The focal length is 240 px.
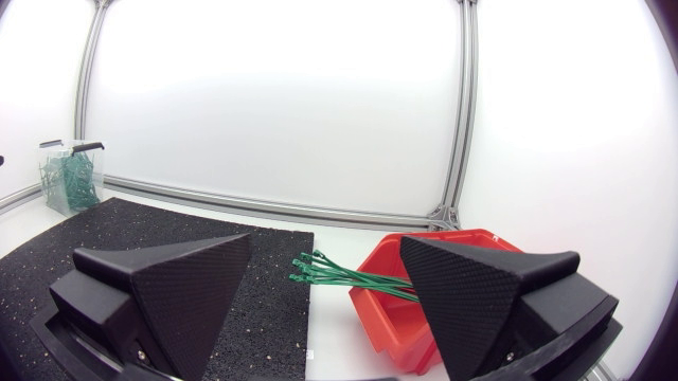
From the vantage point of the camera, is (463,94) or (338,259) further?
(463,94)

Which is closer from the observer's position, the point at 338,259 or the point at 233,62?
the point at 338,259

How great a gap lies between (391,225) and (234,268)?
0.580m

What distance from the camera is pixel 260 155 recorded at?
2.003ft

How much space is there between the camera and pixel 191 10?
500mm

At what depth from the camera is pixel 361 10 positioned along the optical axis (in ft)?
1.730

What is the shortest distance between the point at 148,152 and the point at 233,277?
743mm

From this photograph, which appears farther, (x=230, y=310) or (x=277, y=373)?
(x=230, y=310)

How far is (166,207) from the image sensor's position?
548mm

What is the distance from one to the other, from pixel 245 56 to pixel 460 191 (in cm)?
68.7

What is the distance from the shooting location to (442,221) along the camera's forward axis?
60.7 centimetres

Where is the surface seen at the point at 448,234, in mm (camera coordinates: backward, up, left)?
(-314, -82, -174)

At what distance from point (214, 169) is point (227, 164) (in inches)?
1.70

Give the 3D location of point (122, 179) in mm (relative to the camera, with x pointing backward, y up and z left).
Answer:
(-581, -3, 686)

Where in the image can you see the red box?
[394,326]

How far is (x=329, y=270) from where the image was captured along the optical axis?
10.97 inches

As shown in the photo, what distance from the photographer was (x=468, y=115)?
0.559 meters

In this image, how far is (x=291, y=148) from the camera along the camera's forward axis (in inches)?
23.99
